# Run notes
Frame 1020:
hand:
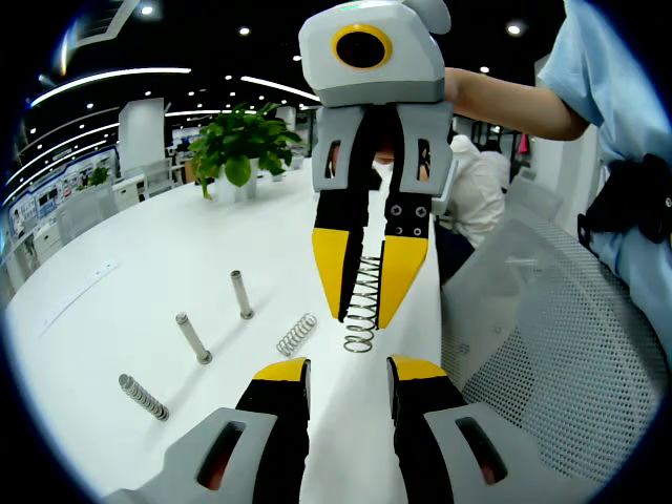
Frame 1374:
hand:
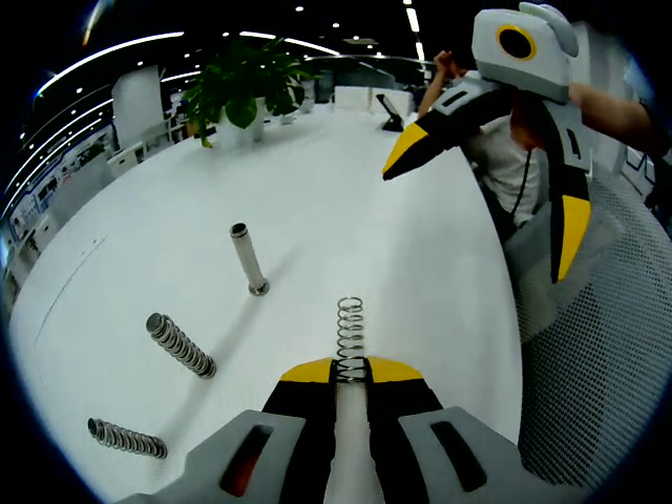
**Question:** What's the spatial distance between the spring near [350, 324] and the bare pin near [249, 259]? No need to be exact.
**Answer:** 3 inches.

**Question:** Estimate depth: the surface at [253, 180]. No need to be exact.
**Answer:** 13 inches.

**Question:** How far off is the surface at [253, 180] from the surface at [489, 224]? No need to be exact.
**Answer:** 14 inches.

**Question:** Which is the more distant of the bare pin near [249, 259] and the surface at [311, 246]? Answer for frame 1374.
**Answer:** The surface at [311, 246].

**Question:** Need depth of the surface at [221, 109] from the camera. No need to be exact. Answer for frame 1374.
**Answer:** 15 inches.

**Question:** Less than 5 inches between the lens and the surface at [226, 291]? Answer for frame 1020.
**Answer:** No.

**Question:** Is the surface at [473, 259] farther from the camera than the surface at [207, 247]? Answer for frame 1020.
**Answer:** No.

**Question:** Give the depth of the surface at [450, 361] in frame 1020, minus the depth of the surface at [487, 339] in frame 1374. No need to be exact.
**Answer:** 3 inches.

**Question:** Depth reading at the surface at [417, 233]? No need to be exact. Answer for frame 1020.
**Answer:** 4 inches.

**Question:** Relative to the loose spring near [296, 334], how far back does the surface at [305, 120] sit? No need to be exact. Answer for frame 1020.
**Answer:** 199 inches.

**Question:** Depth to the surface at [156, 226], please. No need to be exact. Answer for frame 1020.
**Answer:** 18 inches.

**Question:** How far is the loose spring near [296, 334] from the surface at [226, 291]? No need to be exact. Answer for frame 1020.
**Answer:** 5 inches.

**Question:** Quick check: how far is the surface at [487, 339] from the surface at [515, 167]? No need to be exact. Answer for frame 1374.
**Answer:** 34 inches.

